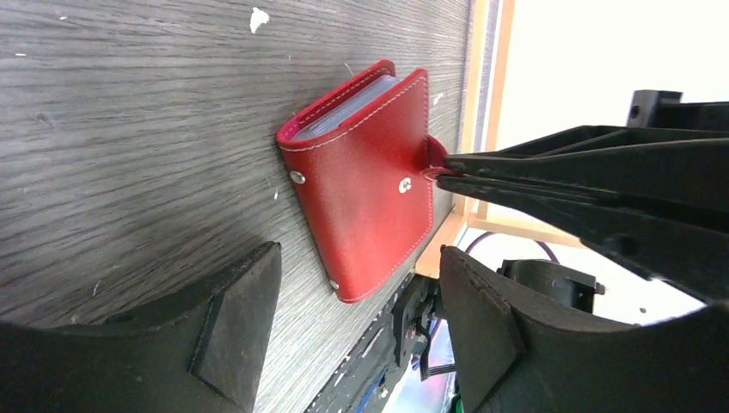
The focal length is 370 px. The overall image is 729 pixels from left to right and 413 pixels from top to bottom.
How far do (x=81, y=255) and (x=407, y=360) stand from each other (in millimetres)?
321

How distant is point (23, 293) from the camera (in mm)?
78

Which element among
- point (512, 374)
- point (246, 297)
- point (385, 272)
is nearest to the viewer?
point (512, 374)

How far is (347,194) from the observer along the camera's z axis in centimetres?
16.0

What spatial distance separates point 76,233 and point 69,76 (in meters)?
0.035

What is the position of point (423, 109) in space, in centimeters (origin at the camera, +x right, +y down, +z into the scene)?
(2.8, -4.6, 17.4)

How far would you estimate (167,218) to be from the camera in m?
0.105

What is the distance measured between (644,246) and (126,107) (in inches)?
6.37

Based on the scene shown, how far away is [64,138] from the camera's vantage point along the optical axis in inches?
3.12

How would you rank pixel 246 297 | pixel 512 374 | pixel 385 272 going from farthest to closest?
pixel 385 272
pixel 246 297
pixel 512 374

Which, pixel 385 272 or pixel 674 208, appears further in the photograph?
pixel 385 272

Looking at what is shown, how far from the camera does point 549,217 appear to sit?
5.81 inches

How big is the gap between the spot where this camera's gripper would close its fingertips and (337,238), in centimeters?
2.4

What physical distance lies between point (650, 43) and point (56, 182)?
0.620 metres

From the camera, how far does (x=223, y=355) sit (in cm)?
9.1

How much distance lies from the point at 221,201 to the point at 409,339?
0.891 ft

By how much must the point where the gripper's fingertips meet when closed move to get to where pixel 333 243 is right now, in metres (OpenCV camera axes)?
(-0.012, -0.002, 0.023)

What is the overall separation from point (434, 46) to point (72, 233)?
11.08 inches

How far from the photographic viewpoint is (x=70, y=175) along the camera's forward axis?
0.267ft

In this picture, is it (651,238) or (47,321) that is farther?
(651,238)

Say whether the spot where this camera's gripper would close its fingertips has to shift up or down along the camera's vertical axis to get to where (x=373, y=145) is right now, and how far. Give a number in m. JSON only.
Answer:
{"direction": "up", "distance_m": 0.045}

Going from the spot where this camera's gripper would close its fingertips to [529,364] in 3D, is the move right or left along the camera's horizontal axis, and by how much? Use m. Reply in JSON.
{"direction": "right", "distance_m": 0.033}

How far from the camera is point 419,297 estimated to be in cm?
35.2

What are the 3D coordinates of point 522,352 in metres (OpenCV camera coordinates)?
(0.031, 0.028, 0.072)

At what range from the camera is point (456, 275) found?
12.2cm

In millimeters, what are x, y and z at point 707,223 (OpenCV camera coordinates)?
(106, 4, 114)

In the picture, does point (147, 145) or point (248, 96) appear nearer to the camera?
point (147, 145)
